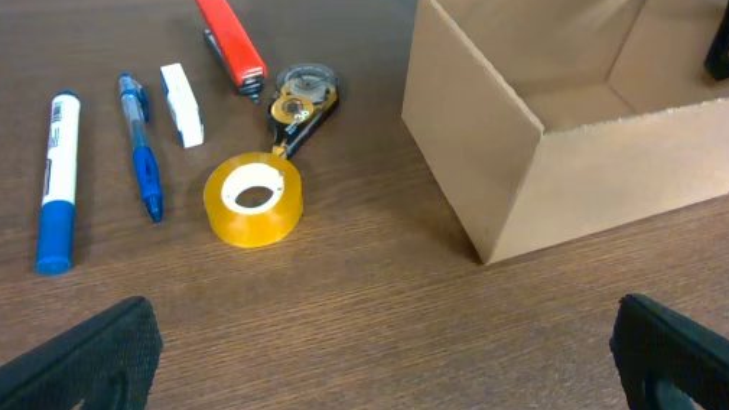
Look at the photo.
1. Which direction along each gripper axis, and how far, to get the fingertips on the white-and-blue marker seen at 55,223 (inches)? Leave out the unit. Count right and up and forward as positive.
-7, -3, 5
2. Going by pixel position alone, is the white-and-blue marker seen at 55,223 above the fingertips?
yes
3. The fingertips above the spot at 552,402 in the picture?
yes
